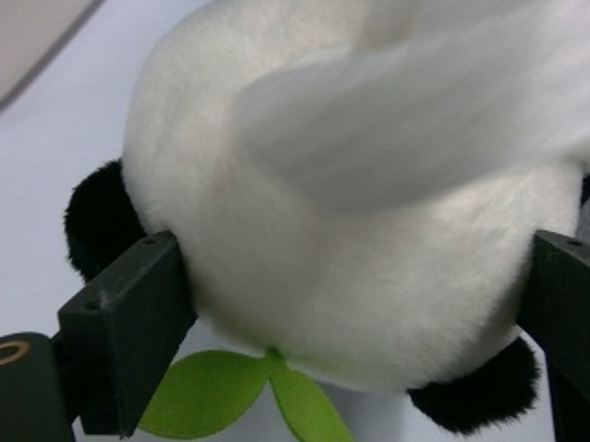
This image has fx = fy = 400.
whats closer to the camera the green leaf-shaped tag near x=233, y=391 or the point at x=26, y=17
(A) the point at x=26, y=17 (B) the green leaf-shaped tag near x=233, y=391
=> B
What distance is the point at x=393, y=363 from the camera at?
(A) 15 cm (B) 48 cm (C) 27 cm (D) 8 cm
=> D
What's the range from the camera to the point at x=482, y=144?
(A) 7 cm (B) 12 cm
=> A
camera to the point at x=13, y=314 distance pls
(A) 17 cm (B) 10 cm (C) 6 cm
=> A
